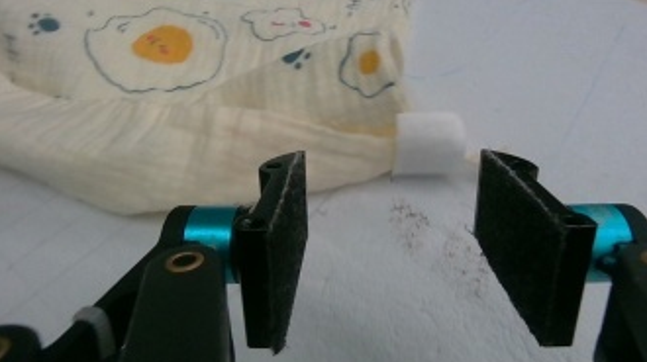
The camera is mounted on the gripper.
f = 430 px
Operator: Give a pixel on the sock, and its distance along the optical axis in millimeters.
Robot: Not in this picture.
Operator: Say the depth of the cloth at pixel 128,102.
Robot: 200 mm.
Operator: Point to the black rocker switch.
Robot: Not in this picture.
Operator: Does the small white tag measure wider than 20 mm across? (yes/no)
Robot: Yes.
